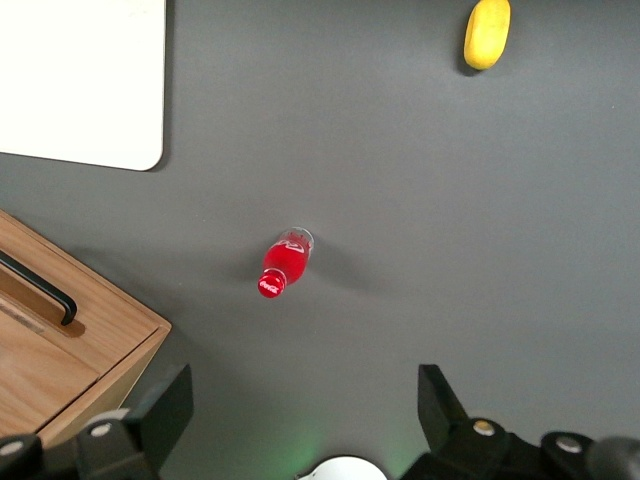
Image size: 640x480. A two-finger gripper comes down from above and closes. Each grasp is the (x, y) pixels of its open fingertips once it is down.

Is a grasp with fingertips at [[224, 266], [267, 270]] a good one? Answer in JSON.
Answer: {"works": false, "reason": "finger_hits_object"}

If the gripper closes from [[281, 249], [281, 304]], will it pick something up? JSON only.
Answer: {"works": true}

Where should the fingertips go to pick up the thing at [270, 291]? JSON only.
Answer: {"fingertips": [[255, 267], [294, 287]]}

